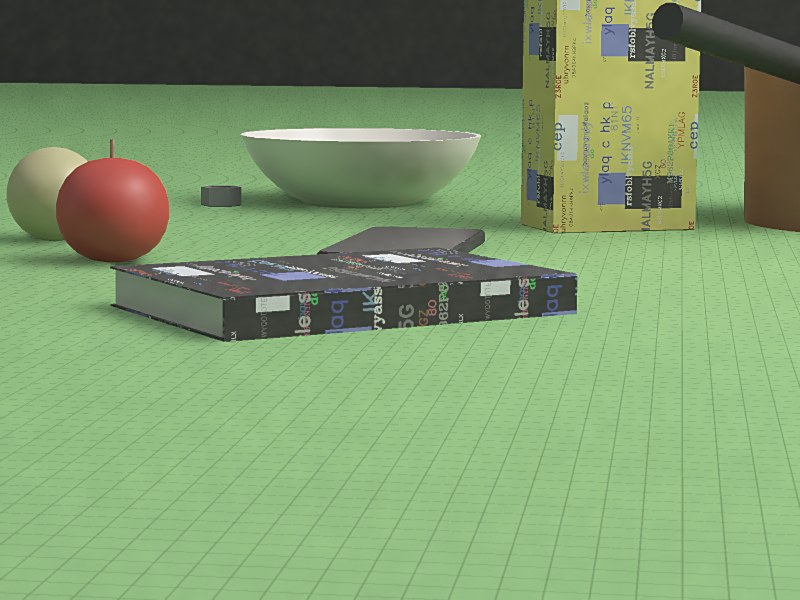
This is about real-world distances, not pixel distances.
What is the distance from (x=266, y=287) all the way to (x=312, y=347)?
0.05 metres

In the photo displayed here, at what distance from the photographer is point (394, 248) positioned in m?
1.14

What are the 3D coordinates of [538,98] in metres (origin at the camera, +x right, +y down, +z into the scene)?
(0.090, -0.130, 1.322)

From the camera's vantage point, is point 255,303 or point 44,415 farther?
point 255,303

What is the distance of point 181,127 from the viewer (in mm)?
2560

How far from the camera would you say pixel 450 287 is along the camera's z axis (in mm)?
909

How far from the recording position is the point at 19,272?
3.562 feet

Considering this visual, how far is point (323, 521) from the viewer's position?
0.55 metres

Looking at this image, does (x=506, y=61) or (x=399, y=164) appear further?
(x=506, y=61)

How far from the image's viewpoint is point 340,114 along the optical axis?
2948 mm

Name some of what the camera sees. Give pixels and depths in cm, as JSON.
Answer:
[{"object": "nut", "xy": [221, 196], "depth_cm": 147.3}]

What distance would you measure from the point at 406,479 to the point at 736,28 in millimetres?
680

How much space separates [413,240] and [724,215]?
0.34 m

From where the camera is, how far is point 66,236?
1119 millimetres

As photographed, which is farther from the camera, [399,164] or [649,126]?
[399,164]

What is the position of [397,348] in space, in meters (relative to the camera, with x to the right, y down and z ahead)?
(-0.001, 0.020, 0.843)

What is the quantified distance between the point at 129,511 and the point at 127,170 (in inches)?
22.52

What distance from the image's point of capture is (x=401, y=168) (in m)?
1.44
